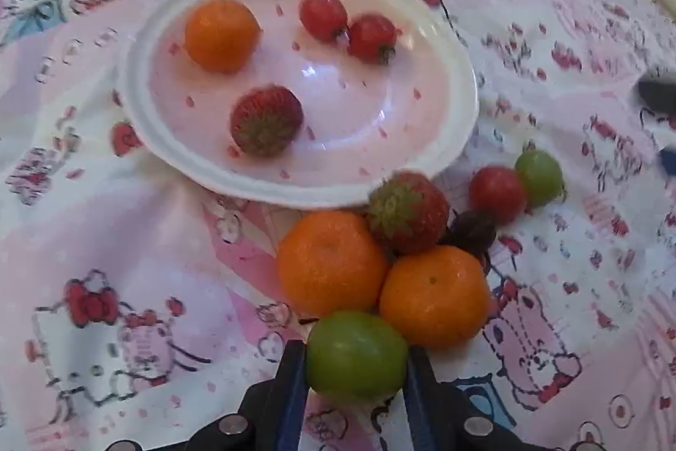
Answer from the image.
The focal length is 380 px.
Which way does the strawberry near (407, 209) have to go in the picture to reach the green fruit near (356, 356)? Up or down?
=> Down.
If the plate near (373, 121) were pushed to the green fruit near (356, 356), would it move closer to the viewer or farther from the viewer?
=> Closer.
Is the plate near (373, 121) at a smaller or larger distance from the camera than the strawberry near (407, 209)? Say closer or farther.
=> Farther.
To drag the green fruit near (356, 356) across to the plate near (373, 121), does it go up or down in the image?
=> Up.
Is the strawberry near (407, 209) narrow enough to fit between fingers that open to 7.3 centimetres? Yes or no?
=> Yes.
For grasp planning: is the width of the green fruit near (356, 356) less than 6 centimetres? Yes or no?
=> Yes.
